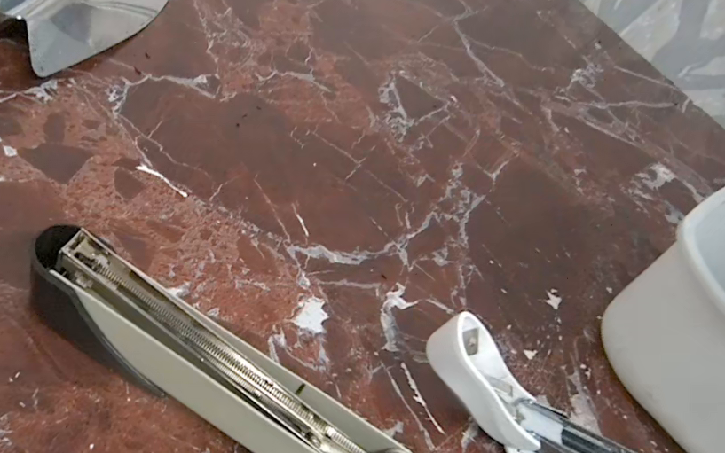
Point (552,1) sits 72.9 centimeters from the camera.
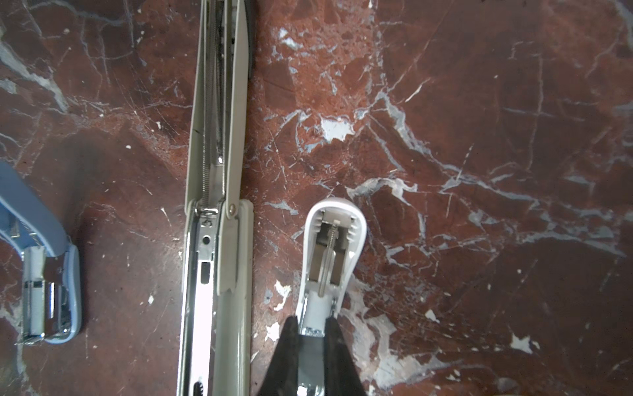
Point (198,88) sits 12.4 centimeters from the camera.
